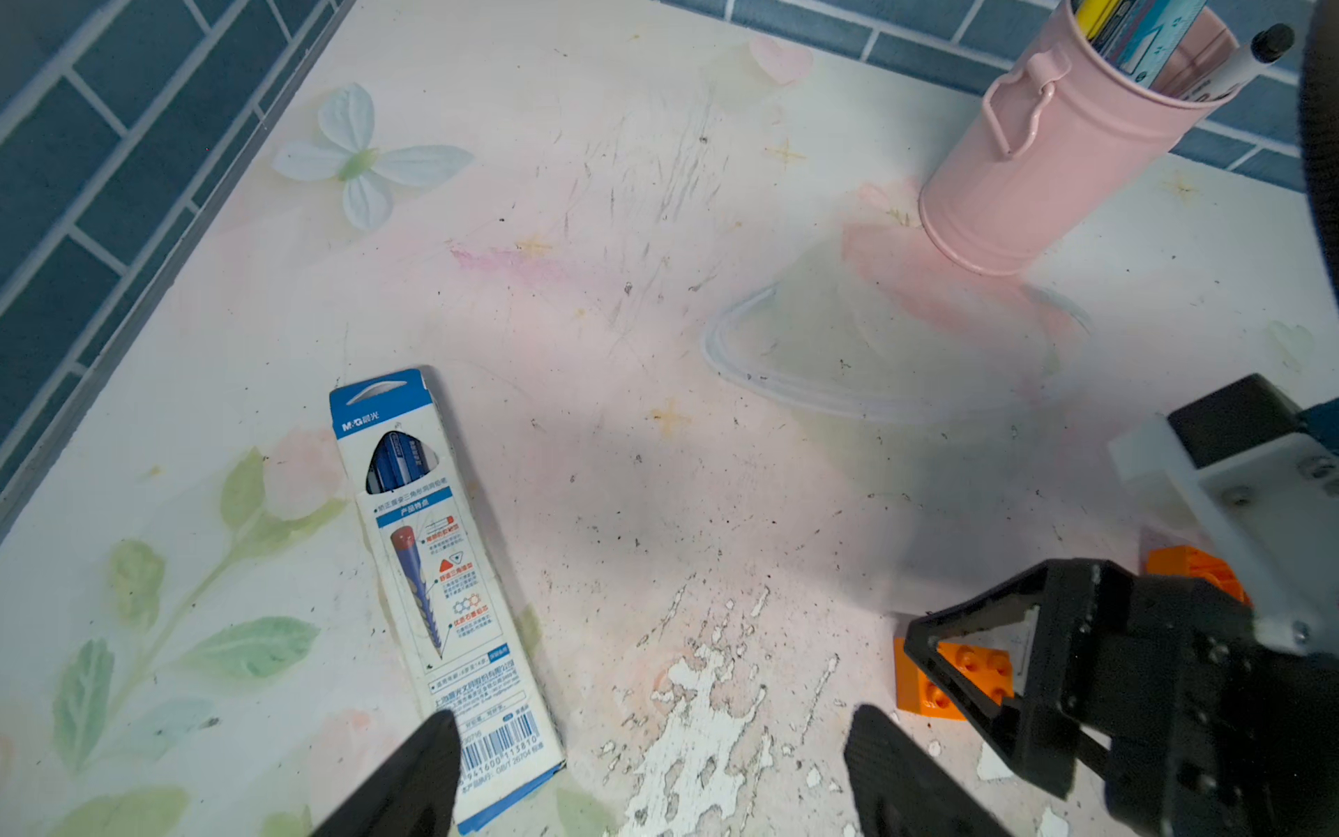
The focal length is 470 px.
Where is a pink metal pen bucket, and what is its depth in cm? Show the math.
Location: (1067, 132)
Edges: (985, 93), (1108, 195)
Apparent size = sqrt((1108 - 985)^2 + (195 - 93)^2) = 160 px
Physical size ≈ 8.7 cm
Distance from the camera = focal length * physical size / apparent size = 470 * 8.7 / 160 = 25.6 cm
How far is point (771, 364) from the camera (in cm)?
29.0
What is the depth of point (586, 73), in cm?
35.7
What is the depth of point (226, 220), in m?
0.287
